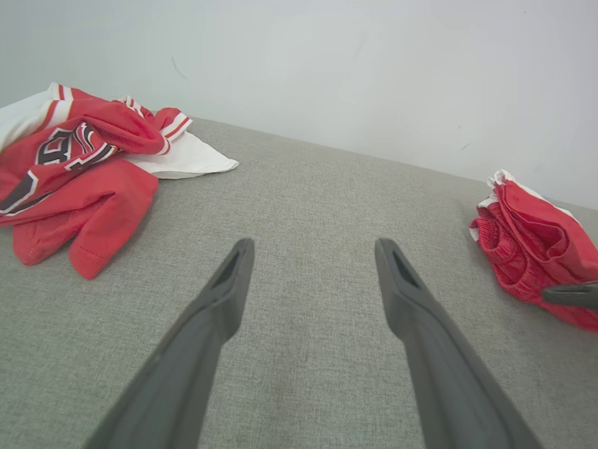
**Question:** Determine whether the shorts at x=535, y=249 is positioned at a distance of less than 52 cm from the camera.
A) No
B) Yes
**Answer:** B

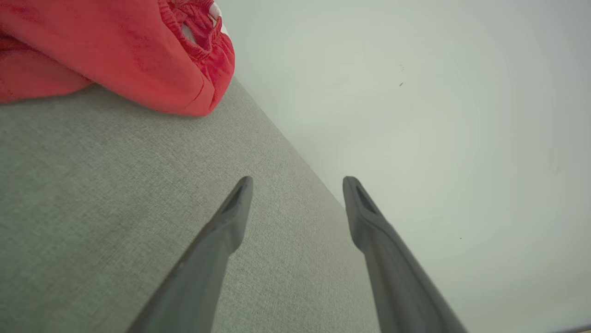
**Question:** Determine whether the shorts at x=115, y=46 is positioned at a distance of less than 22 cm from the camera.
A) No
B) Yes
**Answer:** B

